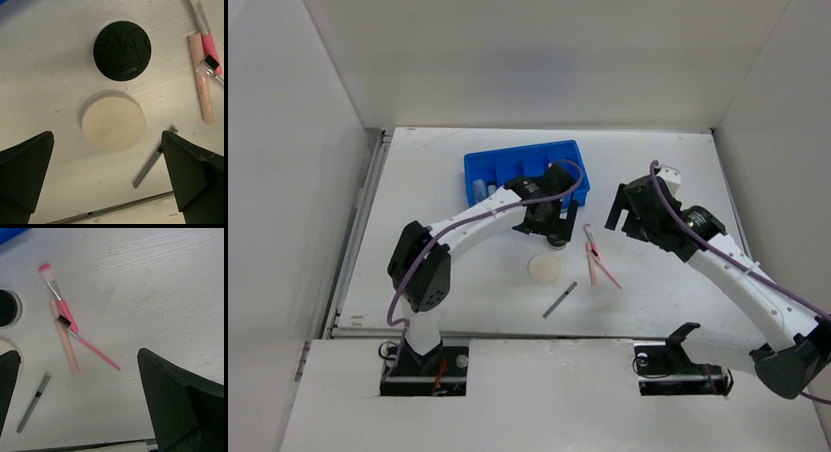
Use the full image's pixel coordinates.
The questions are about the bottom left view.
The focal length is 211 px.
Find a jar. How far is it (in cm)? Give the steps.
Location: (0, 308)
Endpoints: (1, 289), (1, 326)
Apparent size = 326 − 289 = 37 px
True size ≈ 6.0 cm
Depth = focal length × true size / apparent size = 211 × 6.0 / 37 = 34.2 cm
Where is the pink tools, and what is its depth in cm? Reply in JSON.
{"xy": [60, 298], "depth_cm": 34.1}
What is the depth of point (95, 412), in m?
0.358
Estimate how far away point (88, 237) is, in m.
0.328
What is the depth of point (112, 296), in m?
0.331
